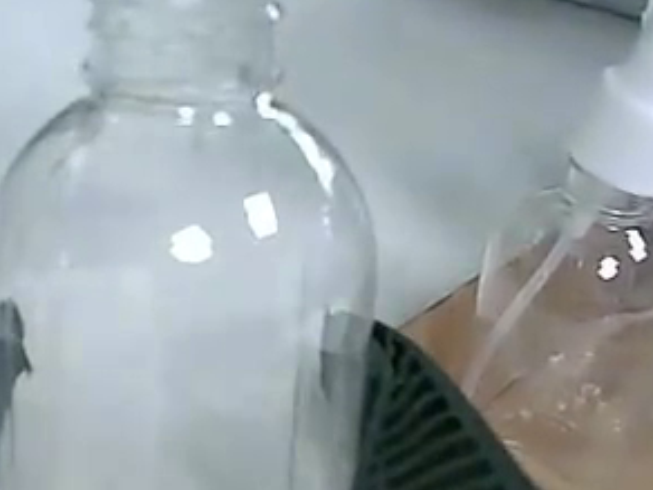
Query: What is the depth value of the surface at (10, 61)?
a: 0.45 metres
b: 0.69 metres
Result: a: 0.45 metres
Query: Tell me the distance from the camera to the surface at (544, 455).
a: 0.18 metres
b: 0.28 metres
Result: b: 0.28 metres
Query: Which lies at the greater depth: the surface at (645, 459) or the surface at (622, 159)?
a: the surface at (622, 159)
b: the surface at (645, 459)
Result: b: the surface at (645, 459)
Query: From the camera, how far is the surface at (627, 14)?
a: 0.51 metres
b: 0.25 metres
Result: a: 0.51 metres
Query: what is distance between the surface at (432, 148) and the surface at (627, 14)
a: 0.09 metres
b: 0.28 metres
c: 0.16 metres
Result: c: 0.16 metres
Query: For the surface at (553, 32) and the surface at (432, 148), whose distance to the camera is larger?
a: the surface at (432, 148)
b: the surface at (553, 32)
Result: b: the surface at (553, 32)
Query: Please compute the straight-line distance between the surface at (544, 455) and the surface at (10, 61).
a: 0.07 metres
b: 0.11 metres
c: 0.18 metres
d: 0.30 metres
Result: d: 0.30 metres
